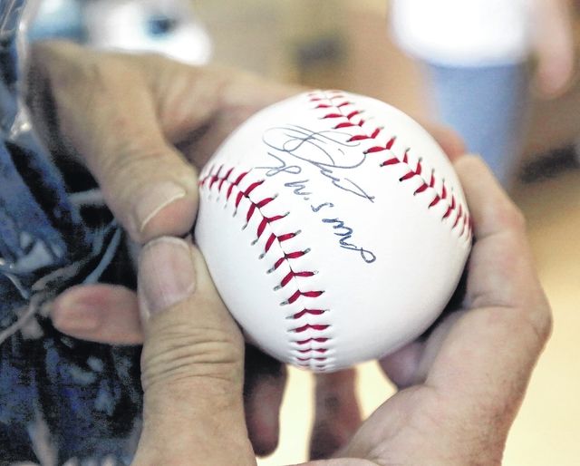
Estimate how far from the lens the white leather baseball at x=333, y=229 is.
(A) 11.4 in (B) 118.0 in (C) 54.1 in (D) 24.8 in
A
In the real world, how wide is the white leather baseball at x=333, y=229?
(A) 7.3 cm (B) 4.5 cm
A
